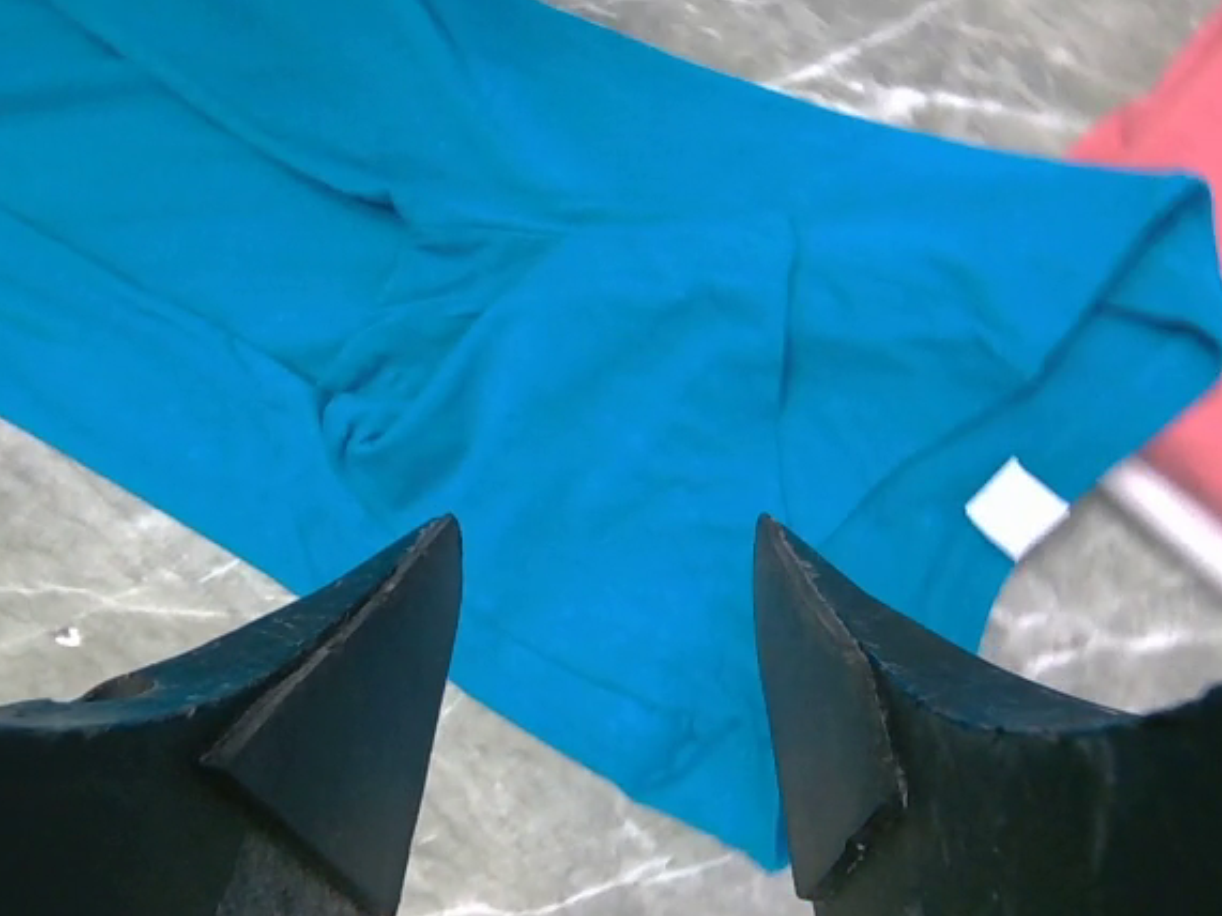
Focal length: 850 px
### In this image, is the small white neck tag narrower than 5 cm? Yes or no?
yes

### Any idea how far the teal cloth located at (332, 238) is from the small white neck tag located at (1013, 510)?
26 cm

